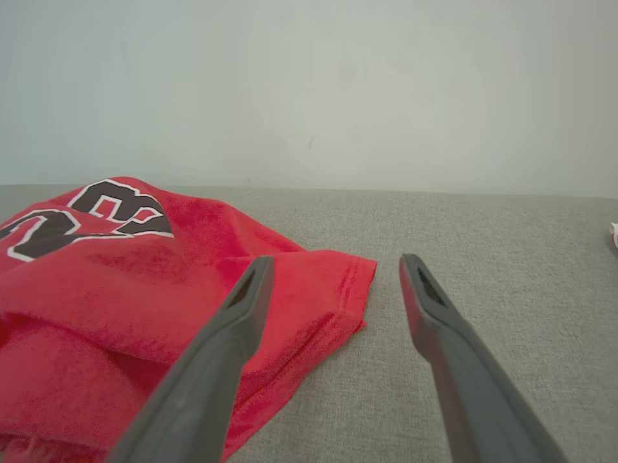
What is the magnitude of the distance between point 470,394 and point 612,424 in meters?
0.160

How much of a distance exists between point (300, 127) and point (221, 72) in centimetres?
13.3

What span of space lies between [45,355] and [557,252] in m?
0.331

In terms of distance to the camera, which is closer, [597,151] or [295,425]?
[295,425]

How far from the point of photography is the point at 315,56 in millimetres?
436

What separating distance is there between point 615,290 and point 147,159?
2.180 feet

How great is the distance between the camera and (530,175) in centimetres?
44.2

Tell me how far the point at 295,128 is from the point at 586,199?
0.399 m

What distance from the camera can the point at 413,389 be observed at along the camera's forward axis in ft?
0.542

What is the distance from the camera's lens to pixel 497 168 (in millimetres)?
450

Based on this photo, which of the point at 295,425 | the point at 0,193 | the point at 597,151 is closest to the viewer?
the point at 295,425

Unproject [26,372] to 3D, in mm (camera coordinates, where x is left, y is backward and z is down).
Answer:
(99, -114, 50)

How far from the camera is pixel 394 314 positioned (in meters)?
0.208

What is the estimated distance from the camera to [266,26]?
0.432 m

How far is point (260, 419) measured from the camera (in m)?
0.164

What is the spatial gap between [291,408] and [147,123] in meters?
0.534

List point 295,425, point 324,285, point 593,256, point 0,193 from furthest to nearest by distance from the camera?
point 0,193, point 593,256, point 324,285, point 295,425

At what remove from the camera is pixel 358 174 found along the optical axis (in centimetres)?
51.2

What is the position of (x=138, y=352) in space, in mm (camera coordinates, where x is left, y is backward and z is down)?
(71, -136, 51)

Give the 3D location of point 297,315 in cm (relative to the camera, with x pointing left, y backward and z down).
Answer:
(0.6, -17.8, 4.8)

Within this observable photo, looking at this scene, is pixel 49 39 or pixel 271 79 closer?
pixel 271 79

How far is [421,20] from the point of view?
383 mm

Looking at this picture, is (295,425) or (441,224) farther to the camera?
(441,224)
